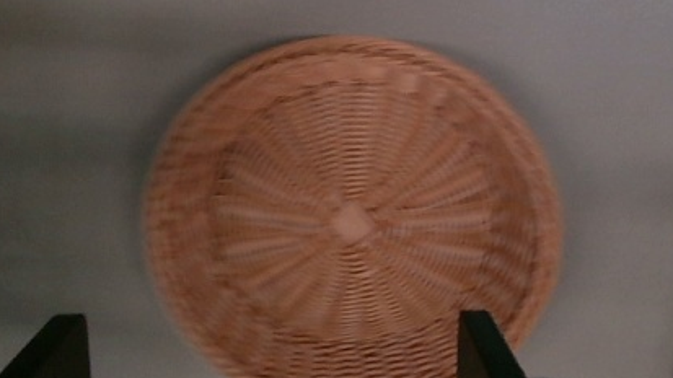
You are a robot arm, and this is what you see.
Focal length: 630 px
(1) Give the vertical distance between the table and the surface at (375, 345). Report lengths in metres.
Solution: Around 0.020 m.
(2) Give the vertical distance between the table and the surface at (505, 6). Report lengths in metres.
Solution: Around 0.000 m.
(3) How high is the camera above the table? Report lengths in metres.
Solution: Around 0.461 m.
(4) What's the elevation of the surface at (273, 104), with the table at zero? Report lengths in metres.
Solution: Around 0.015 m.
